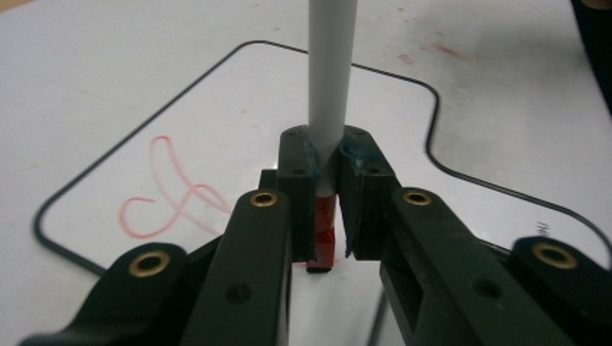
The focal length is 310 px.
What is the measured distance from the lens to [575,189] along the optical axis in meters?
0.176

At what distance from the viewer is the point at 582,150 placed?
19.7 centimetres

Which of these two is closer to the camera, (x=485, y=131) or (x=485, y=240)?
(x=485, y=240)

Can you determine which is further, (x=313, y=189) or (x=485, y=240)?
(x=485, y=240)

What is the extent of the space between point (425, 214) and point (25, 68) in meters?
0.290

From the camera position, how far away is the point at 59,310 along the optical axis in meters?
0.120

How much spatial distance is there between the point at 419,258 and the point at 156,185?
139 mm

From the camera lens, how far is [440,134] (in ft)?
0.656

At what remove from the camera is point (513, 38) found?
0.987ft

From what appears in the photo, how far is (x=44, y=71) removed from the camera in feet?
0.734

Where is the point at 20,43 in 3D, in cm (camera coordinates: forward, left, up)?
(24.6, 22.5, 10.2)

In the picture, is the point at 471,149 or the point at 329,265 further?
the point at 471,149

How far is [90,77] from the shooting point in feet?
0.729

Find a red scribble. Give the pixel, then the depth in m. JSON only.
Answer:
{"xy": [173, 195], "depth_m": 0.154}

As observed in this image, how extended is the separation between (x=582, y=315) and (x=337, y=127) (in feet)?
0.227

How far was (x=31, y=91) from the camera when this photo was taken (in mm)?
208

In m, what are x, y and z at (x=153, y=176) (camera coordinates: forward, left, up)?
(0.162, 0.079, -0.002)

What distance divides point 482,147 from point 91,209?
0.219 meters
